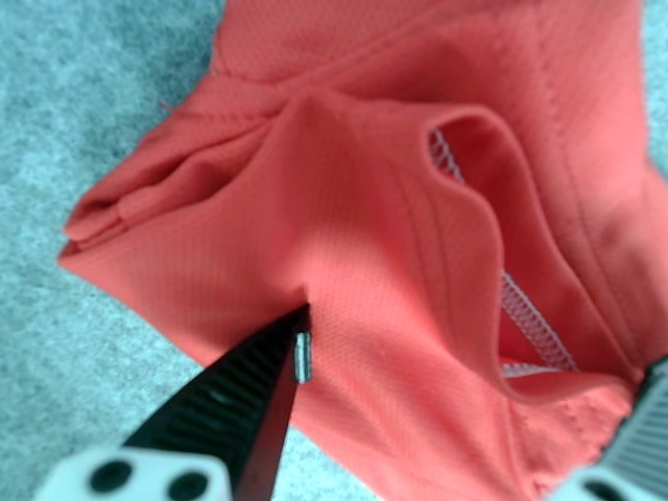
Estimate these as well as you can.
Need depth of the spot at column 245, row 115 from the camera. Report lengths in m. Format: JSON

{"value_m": 0.102}

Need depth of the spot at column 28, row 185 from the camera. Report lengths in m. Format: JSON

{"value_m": 0.110}

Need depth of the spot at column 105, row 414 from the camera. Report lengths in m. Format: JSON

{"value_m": 0.128}

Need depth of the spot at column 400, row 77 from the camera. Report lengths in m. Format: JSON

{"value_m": 0.100}

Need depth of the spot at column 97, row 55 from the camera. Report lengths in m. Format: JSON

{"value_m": 0.103}

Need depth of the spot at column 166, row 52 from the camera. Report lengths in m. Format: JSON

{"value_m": 0.104}

